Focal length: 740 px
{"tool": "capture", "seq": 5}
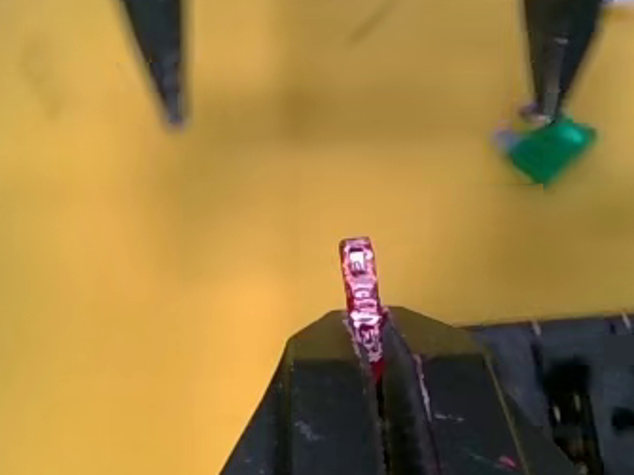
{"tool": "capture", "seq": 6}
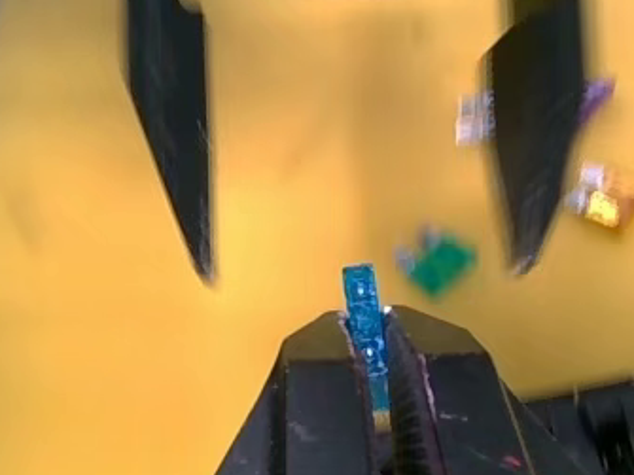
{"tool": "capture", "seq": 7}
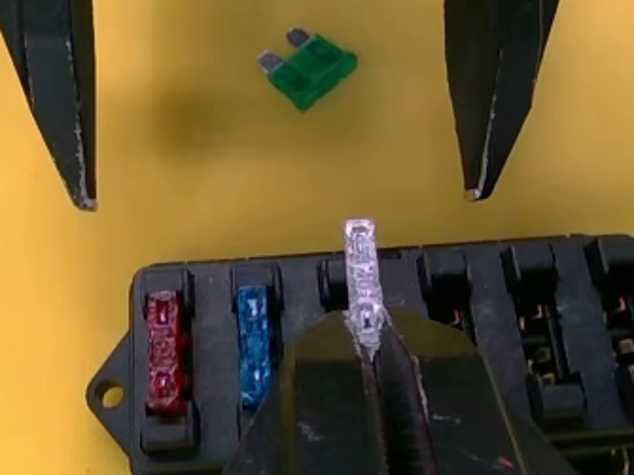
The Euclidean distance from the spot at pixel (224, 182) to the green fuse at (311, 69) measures 36 millimeters.
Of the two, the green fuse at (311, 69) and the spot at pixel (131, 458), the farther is the green fuse at (311, 69).
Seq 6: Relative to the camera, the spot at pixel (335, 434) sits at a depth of 67 millimeters.
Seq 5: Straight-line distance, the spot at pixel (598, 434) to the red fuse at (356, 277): 56 millimeters.
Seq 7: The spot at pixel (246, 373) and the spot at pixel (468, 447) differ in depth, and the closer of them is the spot at pixel (468, 447).
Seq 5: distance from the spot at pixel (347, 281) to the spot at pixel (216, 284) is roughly 71 millimeters
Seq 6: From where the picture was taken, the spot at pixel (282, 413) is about 71 millimeters away.
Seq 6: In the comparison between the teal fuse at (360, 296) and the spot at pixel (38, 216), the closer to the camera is the teal fuse at (360, 296).
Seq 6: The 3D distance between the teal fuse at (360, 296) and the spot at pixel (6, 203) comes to 179 millimeters.
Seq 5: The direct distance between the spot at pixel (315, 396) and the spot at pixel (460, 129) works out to 126 millimeters.
